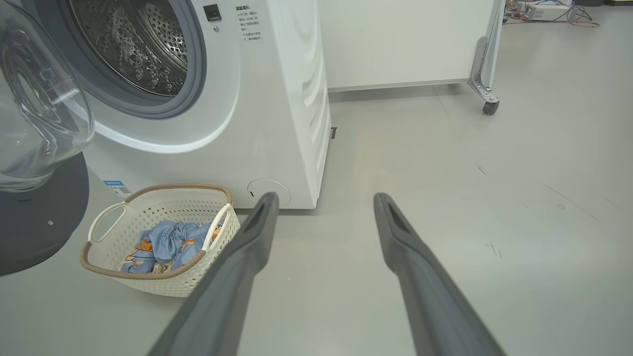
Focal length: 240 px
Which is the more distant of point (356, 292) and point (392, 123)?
point (392, 123)
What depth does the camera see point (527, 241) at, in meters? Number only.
0.500
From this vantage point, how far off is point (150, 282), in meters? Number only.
0.454
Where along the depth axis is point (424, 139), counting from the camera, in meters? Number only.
0.818
